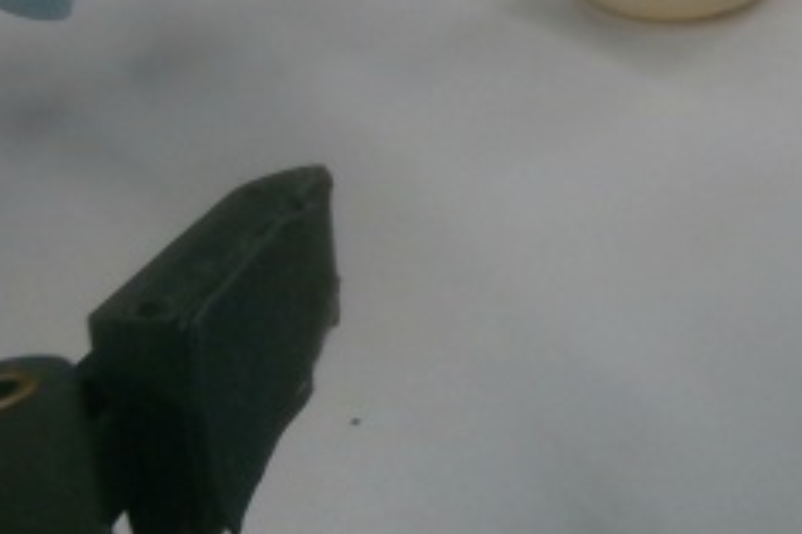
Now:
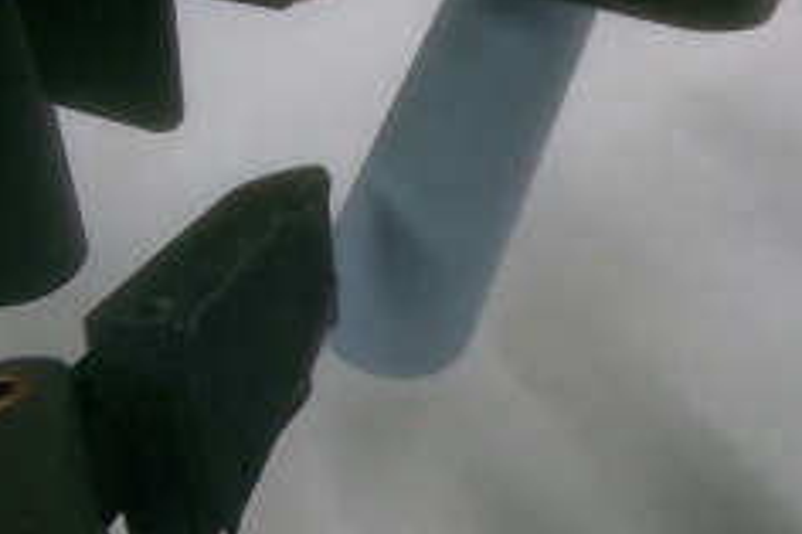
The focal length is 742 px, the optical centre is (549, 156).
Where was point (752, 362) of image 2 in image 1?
[398, 203]
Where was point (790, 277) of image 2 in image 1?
[436, 159]
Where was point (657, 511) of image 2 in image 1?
hidden
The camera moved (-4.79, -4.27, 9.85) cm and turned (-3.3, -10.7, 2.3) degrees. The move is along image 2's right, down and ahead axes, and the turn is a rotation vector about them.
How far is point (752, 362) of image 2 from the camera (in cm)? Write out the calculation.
Same point in image 1: (398, 203)
Lens distortion: small
Corrected for the turn = (398, 203) rotated by (3.3, 10.7, -2.3) degrees = (540, 163)
Disparity in x = 540 - 752 = -212 px
Pixels from centre = 540 - 549 = -9 px
Depth = (focal length × move right - pixels from centre × move ahead) / disparity = (742 × (-4.79) - (-9) × 9.85) / (-212) = (-3554.18 - (-88.65)) / (-212) = -3465.53 / (-212) = 16.3 cm
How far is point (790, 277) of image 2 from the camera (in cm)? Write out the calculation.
Same point in image 1: (436, 159)
Lens distortion: small
Corrected for the turn = (436, 159) rotated by (3.3, 10.7, -2.3) degrees = (575, 118)
Disparity in x = 575 - 790 = -215 px
Pixels from centre = 575 - 549 = 26 px
Depth = (focal length × move right - pixels from centre × move ahead) / disparity = (742 × (-4.79) - 26 × 9.85) / (-215) = (-3554.18 - 256.1) / (-215) = -3810.28 / (-215) = 17.7 cm
